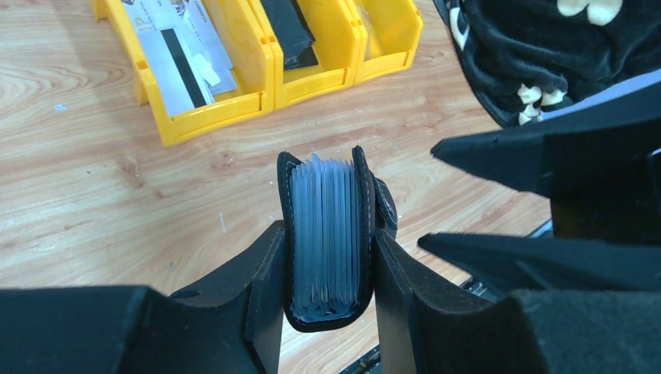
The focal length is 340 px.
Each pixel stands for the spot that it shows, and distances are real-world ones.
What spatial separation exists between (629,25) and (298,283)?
645 mm

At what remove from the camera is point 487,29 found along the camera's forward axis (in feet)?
1.88

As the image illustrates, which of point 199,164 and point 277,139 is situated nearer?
point 199,164

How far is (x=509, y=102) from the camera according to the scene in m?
0.62

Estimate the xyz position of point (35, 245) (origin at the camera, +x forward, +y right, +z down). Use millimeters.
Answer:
(272, -246, 45)

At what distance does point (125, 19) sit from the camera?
0.26m

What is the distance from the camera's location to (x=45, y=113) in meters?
0.29

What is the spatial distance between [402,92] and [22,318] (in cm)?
53.6

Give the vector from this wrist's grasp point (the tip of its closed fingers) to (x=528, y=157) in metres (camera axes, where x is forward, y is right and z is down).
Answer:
(0.005, 0.089, -0.034)

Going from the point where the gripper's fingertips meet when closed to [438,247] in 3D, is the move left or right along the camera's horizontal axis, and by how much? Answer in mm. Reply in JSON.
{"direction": "right", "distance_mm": 42}

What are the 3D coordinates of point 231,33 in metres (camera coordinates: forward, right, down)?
(0.353, -0.111, -0.166)

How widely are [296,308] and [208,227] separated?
0.25m

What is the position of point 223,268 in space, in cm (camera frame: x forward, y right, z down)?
(9.6, -3.2, 2.2)

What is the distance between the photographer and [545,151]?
5.86 inches

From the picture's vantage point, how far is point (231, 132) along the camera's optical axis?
373 mm

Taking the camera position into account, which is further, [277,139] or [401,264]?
[277,139]

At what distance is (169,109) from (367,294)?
0.958 feet

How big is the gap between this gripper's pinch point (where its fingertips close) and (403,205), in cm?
35.0

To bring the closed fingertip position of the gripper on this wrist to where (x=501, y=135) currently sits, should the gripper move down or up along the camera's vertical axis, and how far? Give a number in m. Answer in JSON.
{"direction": "up", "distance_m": 0.043}

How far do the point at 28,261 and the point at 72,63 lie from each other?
17.8cm

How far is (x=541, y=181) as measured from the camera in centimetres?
16.8

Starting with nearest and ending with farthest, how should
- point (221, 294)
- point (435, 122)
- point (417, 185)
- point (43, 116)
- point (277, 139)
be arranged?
point (221, 294), point (43, 116), point (277, 139), point (417, 185), point (435, 122)

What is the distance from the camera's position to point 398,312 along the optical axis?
0.08 meters

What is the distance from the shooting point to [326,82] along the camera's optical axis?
403 millimetres

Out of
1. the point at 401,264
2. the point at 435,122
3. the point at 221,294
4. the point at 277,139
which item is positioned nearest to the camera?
the point at 221,294

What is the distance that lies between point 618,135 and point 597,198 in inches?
1.56

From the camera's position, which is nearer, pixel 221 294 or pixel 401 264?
pixel 221 294
